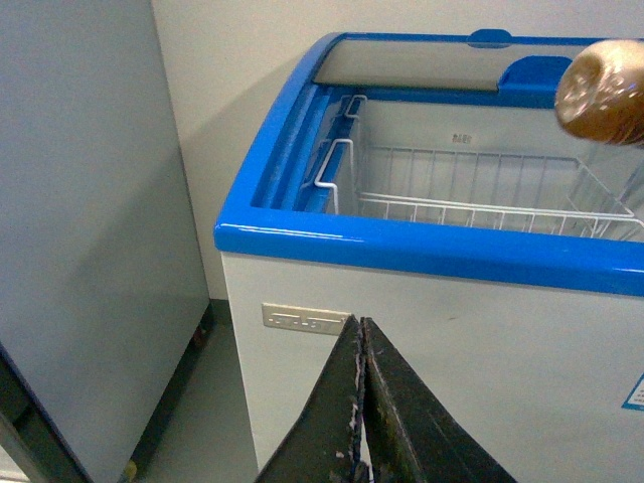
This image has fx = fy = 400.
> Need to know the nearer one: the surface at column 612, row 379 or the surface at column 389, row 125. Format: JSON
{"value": "surface at column 612, row 379"}
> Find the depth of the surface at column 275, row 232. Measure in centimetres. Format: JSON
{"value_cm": 26.8}
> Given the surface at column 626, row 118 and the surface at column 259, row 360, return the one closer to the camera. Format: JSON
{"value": "surface at column 626, row 118"}
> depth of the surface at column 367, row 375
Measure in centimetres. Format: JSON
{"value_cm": 8.1}
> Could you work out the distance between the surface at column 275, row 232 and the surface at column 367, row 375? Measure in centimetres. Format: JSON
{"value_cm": 19.5}
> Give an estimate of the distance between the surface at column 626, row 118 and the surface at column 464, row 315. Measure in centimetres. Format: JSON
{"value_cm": 15.6}
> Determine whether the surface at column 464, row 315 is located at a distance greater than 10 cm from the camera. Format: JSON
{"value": true}
